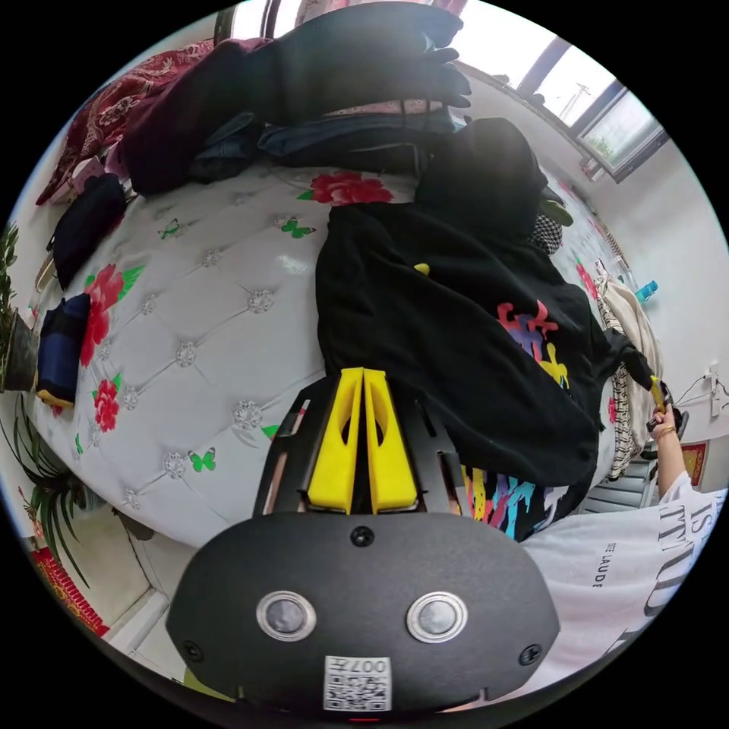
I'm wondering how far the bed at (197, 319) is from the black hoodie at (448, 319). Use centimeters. 37.2 centimeters
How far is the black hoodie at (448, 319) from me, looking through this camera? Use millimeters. 286 millimeters
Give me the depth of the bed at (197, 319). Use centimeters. 25.7 centimeters
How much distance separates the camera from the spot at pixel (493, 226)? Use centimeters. 34.4 centimeters
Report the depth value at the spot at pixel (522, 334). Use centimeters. 34.0 centimeters
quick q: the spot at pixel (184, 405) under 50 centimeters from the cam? yes
